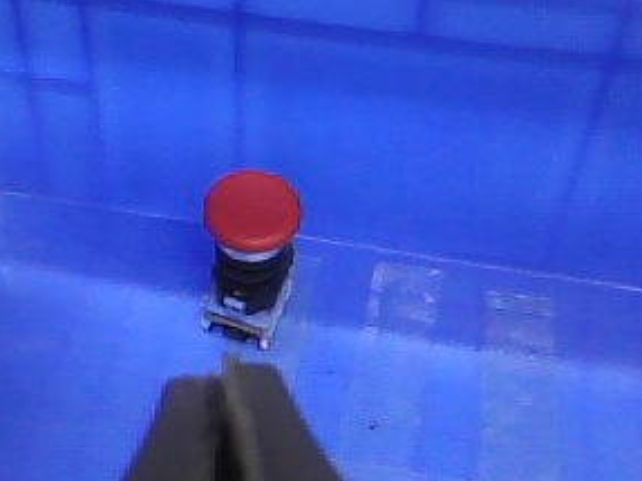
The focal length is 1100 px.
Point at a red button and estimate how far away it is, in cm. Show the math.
Pixel: (251, 206)
Opposite edges: (204, 211), (303, 211)
Span in pixels = 303 − 204 = 99 px
Physical span ≈ 3.8 cm
Distance = focal length × physical span / span in pixels = 1100 × 3.8 / 99 = 42.2 cm
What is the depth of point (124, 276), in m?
0.499
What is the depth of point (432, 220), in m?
0.483
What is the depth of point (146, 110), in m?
0.474
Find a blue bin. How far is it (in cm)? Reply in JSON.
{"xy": [600, 345], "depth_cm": 46.8}
